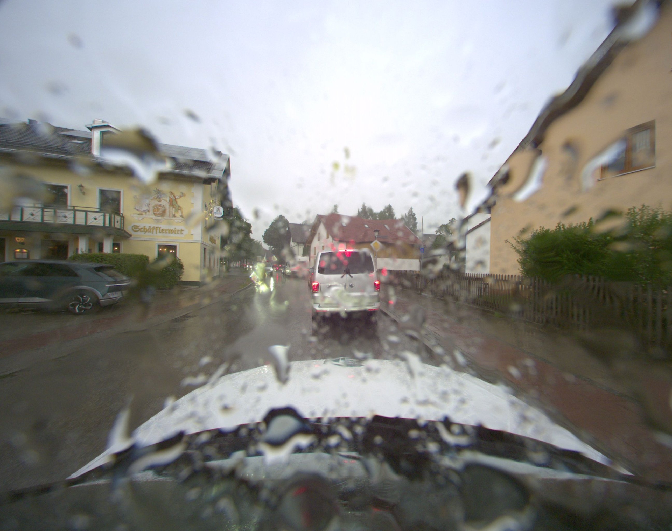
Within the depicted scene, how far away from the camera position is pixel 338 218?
40.7 metres

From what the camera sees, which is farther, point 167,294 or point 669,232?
point 167,294

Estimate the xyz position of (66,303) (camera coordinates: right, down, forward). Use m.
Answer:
(-8.21, 1.18, 7.52)

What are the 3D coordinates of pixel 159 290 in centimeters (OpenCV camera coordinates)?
(-957, 137, 1331)

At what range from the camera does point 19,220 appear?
12886 mm

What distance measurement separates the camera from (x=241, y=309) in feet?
29.4

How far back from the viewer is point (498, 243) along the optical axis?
34.8 feet

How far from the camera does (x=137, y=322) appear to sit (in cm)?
707

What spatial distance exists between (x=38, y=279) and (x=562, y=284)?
44.1 ft

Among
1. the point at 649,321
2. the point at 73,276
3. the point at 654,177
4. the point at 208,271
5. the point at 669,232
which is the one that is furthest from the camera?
the point at 208,271

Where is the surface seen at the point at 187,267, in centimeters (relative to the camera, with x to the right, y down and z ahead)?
(-945, 22, 1550)

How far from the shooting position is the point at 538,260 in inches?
219

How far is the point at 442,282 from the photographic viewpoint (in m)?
9.74

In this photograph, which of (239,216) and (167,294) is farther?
(239,216)

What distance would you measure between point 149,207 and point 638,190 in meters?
20.9

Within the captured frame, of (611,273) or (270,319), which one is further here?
(270,319)

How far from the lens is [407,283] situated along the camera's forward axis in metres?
13.1

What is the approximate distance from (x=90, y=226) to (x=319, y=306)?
46.4 ft

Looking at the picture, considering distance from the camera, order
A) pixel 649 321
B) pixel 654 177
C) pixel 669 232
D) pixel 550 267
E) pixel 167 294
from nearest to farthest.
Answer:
pixel 669 232
pixel 649 321
pixel 550 267
pixel 654 177
pixel 167 294

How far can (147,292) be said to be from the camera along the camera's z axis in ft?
41.8

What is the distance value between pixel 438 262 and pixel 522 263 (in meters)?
37.9

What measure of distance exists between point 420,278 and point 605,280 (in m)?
7.38

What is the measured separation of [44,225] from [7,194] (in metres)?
2.89
